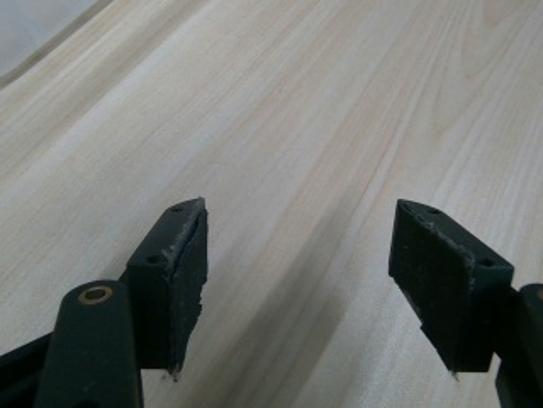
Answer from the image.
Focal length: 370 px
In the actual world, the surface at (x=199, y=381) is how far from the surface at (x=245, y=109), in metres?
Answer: 0.101
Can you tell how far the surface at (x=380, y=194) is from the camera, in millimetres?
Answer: 145
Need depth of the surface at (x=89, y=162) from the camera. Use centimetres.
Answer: 13.2
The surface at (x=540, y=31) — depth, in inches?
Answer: 7.7
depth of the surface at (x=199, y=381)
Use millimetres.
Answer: 111
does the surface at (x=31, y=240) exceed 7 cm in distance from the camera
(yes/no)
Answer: Yes.
